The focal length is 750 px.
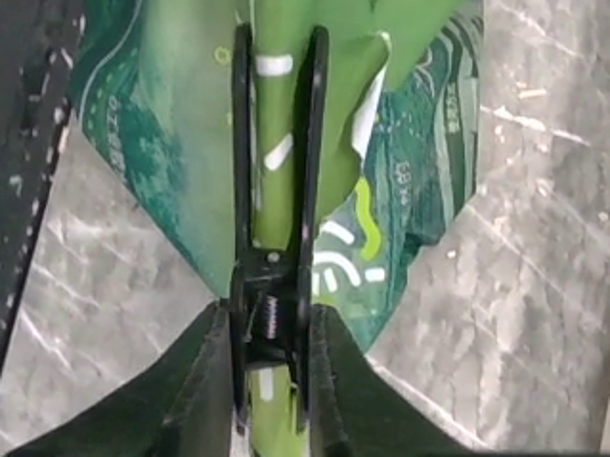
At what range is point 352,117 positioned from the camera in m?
0.152

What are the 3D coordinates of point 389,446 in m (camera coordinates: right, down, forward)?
(0.009, 0.024, 0.082)

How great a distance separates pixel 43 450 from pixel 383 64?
10.6 centimetres

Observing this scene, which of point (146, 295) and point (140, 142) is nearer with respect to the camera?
point (140, 142)

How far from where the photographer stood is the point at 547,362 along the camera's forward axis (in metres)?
0.340

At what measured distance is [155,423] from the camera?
8.8 centimetres

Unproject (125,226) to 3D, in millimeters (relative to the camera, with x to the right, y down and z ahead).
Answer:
(-75, -1, 313)

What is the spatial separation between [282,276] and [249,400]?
2.9cm

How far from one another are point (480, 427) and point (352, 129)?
231 millimetres

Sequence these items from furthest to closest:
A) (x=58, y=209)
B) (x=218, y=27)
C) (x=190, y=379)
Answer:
(x=58, y=209)
(x=218, y=27)
(x=190, y=379)

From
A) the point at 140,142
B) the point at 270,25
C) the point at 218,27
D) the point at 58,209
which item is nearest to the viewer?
the point at 270,25

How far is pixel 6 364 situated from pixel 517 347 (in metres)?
0.223

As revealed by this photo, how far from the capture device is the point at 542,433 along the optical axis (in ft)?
1.135

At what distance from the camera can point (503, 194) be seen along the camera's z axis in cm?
32.5

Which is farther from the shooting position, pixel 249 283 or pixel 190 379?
pixel 249 283

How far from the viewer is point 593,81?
320 mm

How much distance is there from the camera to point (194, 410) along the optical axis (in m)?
0.098

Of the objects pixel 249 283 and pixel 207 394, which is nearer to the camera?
pixel 207 394

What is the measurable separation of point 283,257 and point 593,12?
0.755 feet

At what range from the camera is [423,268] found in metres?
0.327

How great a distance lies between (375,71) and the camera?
153 millimetres

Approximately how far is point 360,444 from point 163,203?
0.395 ft

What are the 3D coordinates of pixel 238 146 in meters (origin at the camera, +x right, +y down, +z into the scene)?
(-0.012, -0.015, 0.140)
